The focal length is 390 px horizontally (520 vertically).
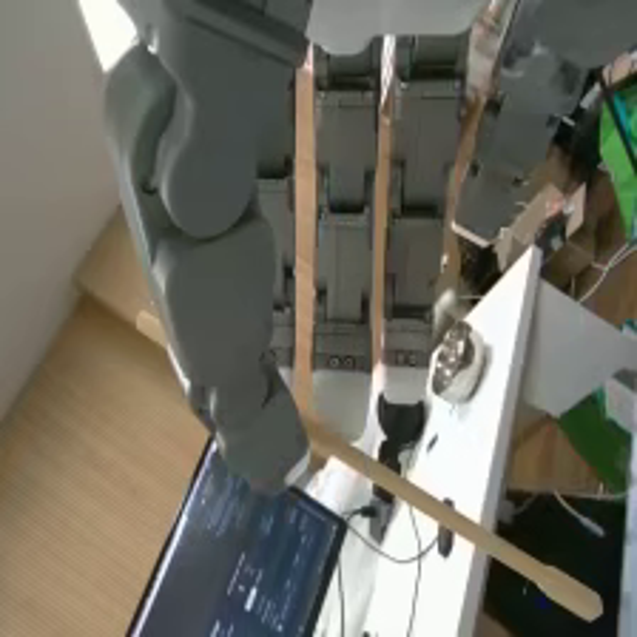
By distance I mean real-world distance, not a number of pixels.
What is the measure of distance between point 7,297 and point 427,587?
244.0 centimetres

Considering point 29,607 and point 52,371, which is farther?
point 52,371

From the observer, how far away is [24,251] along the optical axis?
2.089 meters

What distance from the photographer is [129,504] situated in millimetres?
2360

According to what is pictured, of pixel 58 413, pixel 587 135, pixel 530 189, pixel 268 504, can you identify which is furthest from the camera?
pixel 58 413

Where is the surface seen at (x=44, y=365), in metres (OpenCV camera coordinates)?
(-1.799, 0.237, 2.494)

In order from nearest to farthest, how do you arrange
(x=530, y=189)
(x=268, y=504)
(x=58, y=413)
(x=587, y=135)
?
(x=268, y=504)
(x=587, y=135)
(x=530, y=189)
(x=58, y=413)

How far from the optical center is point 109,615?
2199 mm

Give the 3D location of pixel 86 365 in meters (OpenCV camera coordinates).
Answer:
(-1.543, 0.240, 2.532)

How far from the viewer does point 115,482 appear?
2.380m

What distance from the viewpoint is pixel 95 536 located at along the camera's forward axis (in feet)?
7.508

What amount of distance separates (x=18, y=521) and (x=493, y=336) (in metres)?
2.749

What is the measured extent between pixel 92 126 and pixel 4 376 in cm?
121.7

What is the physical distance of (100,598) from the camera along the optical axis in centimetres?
221.3

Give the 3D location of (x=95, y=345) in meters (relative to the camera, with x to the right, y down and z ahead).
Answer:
(-1.512, 0.144, 2.574)

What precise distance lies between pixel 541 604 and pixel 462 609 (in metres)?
0.349

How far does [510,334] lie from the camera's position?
59.3 cm

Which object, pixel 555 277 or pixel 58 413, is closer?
pixel 555 277

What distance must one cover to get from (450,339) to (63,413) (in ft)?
8.456

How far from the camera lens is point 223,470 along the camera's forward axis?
829mm

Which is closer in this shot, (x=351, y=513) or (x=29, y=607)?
(x=351, y=513)

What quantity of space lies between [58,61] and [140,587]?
2.180 m

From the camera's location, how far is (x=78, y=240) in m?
2.437
